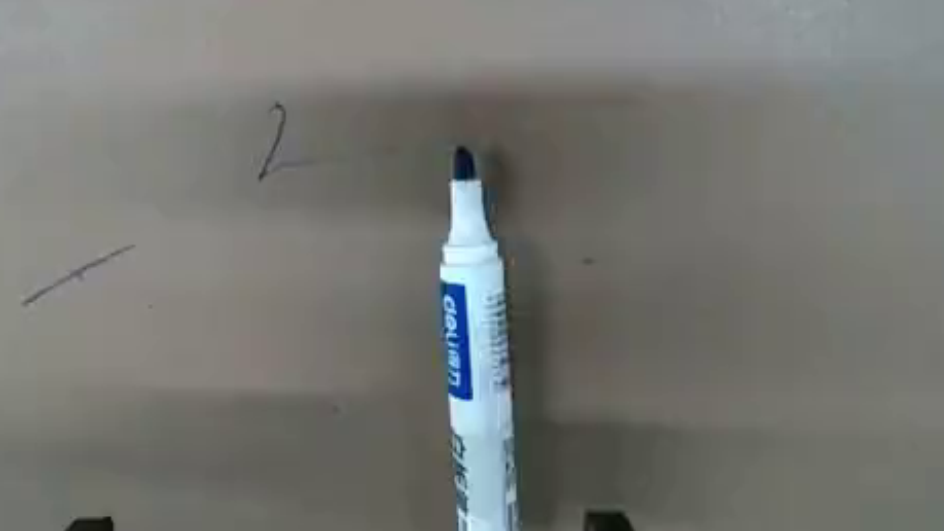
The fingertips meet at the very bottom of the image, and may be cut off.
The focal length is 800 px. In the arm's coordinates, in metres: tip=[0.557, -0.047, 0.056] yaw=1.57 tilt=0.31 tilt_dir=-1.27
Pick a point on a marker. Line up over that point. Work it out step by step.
Marker: at (482, 464)
Spot straight below the gripper: (428, 412)
Gap right in the image ≈ 0.019 m
Gap up in the image ≈ 0.001 m
Image right, in the arm's axes = (cos(yaw), sin(yaw)) = (cos(1.57), sin(1.57)) = (0.001, 1.000)
Image up, in the arm's axes = (-sin(yaw), cos(yaw)) = (-1.000, 0.001)
Move = gap right · image right + gap up · image up = 0.019 · (0.001, 1.000) + 0.001 · (-1.000, 0.001) = (-0.001, 0.019) m
Goal = tip + move = (0.557, -0.047) + (-0.001, 0.019) = (0.556, -0.028) m
Length of the move = √((-0.001)² + 0.019²) = 0.019 m
Lined up to begin with (within 0.02 m)? 0.019 < 0.02, so yes
